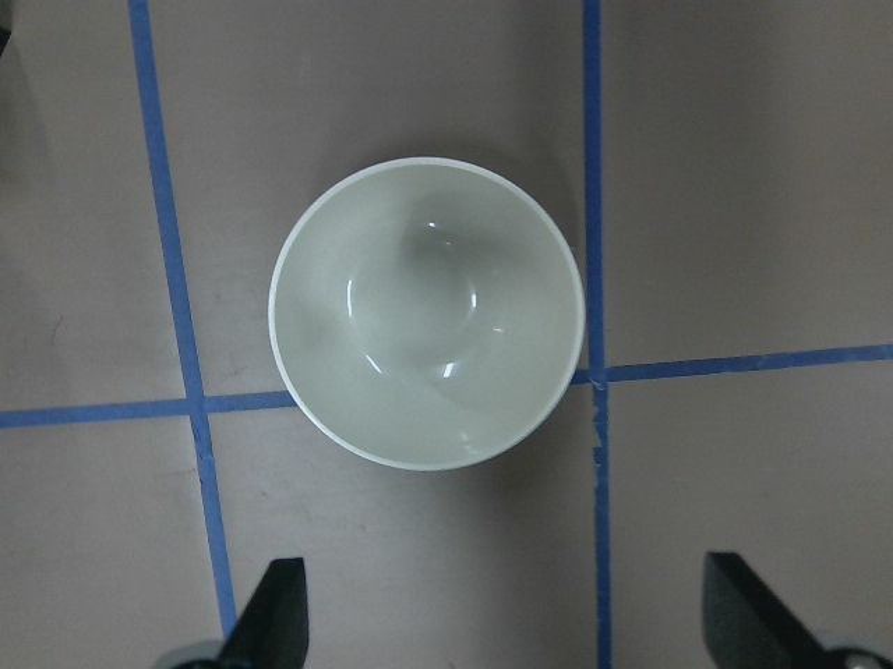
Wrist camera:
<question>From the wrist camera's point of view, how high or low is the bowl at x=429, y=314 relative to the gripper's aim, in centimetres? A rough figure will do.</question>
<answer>5 up</answer>
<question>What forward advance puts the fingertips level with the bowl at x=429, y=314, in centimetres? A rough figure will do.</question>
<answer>15</answer>
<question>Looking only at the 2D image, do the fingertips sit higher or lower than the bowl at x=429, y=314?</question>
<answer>lower</answer>
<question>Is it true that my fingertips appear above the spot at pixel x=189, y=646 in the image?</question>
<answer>yes</answer>
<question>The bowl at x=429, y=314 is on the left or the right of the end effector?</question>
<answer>left</answer>
